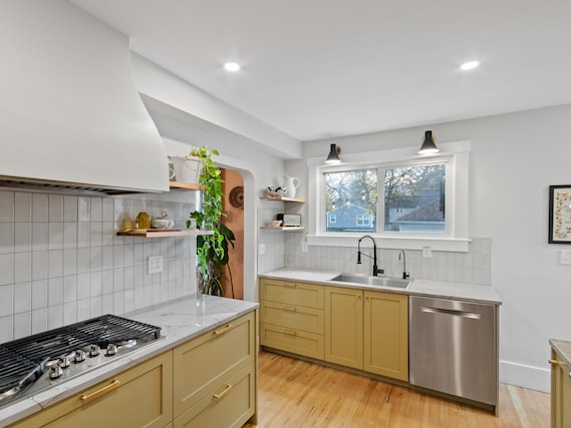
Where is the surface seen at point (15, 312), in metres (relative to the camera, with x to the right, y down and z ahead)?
(-1.29, 0.47, 1.44)

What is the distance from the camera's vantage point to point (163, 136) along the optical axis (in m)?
2.25

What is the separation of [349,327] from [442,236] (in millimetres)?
1306

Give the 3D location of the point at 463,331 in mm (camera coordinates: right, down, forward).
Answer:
(1380, 915, 2493)

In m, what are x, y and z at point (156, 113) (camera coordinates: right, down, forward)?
(-0.94, -0.72, 2.21)

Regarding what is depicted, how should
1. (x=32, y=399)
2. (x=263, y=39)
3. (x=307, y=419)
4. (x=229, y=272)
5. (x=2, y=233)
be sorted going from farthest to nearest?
(x=229, y=272) > (x=307, y=419) > (x=263, y=39) > (x=2, y=233) > (x=32, y=399)

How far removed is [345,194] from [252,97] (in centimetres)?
177

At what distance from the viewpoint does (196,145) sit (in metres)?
2.55

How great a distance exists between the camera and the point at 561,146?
2708mm

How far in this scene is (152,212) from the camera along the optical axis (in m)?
2.16

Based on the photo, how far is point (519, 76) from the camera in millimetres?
2173

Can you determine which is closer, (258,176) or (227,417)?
(227,417)

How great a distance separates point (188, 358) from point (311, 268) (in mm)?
2267

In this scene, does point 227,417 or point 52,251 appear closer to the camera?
point 52,251

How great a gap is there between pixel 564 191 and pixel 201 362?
310 cm

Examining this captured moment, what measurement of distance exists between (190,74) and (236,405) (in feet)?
7.32

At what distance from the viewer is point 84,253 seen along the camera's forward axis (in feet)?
5.70

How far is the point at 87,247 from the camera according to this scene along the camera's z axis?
5.74 feet

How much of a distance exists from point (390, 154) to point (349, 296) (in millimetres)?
1556

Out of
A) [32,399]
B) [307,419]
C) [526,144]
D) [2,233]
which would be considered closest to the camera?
[32,399]

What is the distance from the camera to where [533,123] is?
280cm

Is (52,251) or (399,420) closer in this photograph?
(52,251)

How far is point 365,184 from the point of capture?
3.67 m
